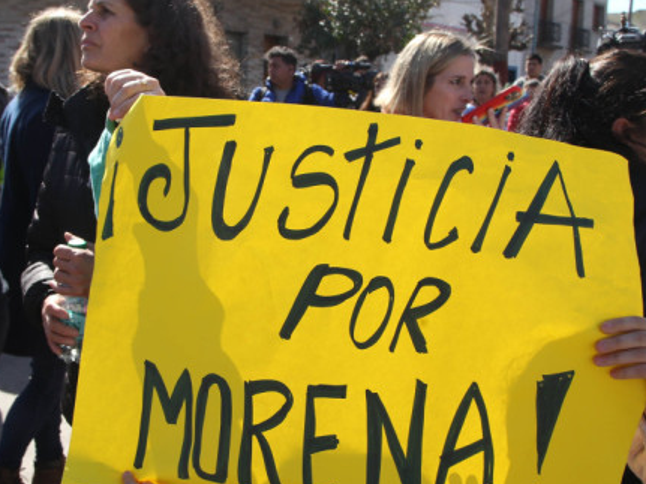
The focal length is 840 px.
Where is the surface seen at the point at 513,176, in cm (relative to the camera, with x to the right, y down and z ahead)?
(27, -9, 124)

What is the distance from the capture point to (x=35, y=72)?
3256mm

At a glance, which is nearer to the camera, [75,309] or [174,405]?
[174,405]

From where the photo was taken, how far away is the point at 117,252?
3.90 ft

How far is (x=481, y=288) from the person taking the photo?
1210 mm

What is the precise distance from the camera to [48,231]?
1.99m

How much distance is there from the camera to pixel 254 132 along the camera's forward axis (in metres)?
1.21

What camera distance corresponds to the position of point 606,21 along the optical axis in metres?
40.6

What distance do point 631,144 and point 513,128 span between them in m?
0.90

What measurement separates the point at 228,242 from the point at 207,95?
2.46ft

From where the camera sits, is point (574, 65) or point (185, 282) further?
point (574, 65)

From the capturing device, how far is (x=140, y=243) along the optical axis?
3.91 feet

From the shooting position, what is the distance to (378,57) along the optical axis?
21756 millimetres

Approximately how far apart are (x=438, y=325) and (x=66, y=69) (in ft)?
8.30

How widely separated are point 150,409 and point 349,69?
768 centimetres

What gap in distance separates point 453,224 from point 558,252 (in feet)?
0.50

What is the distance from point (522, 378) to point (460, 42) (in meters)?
1.88

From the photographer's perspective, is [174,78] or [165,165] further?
[174,78]

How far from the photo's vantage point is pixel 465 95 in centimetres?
291

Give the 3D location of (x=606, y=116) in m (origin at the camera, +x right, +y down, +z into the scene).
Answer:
(0.53, -0.24, 1.67)

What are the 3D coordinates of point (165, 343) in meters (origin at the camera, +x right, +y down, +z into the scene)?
(-0.22, 0.14, 1.16)
